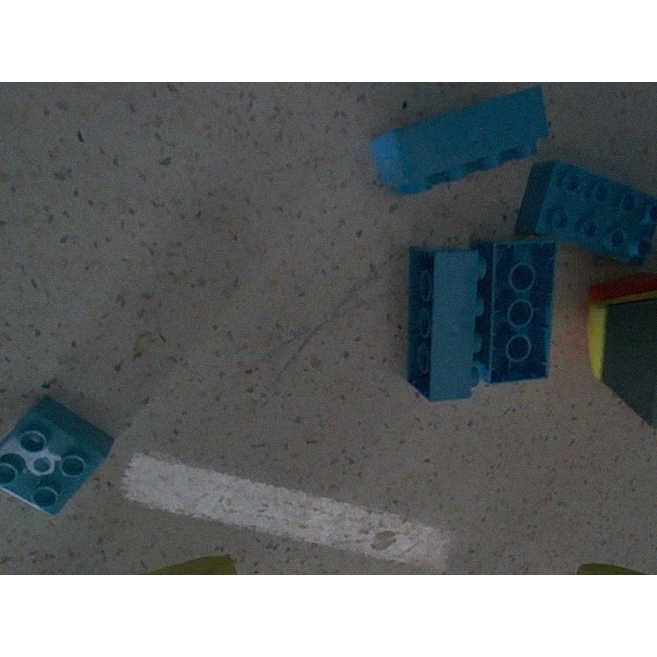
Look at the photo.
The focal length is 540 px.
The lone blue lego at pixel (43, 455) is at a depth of 20.1 cm.
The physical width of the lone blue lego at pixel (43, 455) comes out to 3.2 cm.
